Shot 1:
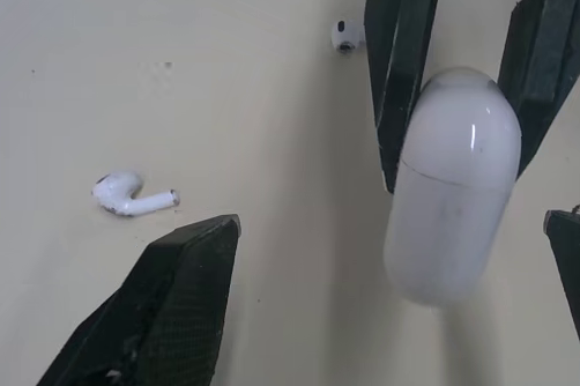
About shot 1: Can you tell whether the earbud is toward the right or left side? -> left
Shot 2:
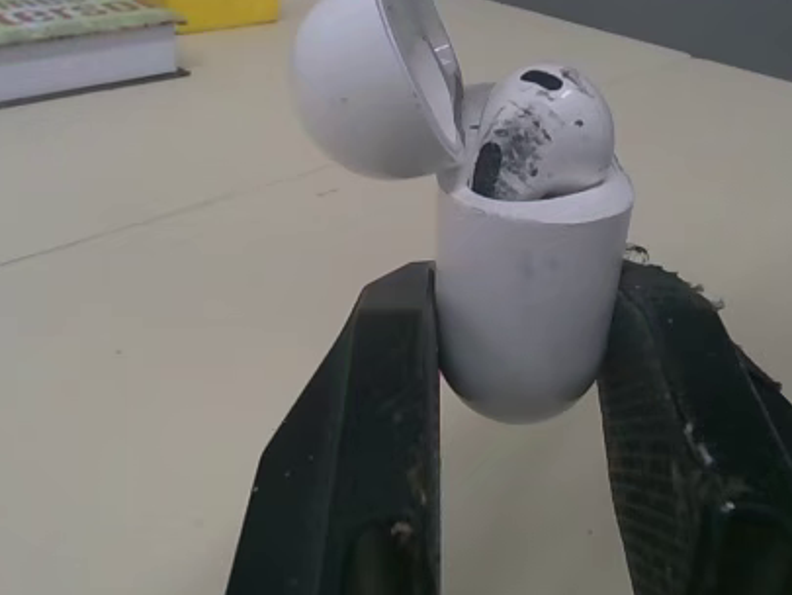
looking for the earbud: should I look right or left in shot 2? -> right
